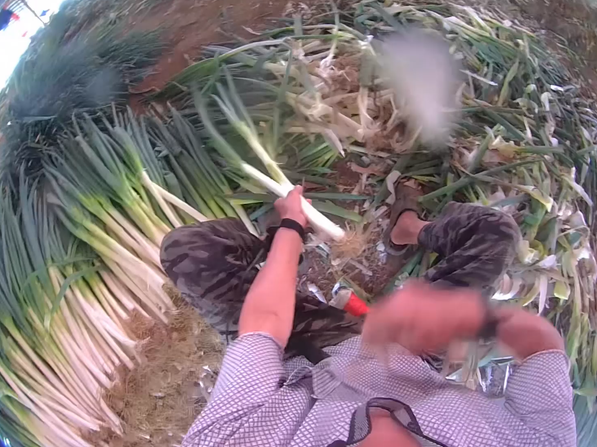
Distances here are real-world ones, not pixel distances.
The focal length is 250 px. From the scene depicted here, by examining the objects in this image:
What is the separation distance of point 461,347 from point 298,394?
0.716 feet

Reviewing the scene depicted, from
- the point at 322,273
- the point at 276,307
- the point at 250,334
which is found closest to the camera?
the point at 250,334

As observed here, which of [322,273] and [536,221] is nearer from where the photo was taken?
[536,221]

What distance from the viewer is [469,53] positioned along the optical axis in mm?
788

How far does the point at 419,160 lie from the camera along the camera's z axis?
807 millimetres

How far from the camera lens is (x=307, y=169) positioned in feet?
2.90

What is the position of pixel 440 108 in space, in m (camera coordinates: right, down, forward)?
(0.538, -0.445, 0.774)

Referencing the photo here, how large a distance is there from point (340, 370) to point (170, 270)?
0.33 m

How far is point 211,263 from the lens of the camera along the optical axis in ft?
1.42

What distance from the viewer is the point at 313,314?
1.568 feet

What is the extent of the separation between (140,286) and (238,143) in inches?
22.80

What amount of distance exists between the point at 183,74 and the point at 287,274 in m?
1.12

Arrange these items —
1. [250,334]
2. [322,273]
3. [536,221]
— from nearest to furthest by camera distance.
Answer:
[250,334], [536,221], [322,273]

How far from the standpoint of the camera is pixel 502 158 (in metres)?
0.61

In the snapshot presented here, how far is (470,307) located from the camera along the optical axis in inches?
8.66

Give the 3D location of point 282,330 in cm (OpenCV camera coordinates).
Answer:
(-2.6, 16.3, 36.0)

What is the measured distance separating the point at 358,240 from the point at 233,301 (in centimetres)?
52.9

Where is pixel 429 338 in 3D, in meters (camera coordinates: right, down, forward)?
(0.143, 0.129, 0.230)

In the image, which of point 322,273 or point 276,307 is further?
point 322,273

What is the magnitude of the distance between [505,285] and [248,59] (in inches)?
49.52

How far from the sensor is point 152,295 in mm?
623

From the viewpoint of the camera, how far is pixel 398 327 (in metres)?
0.24
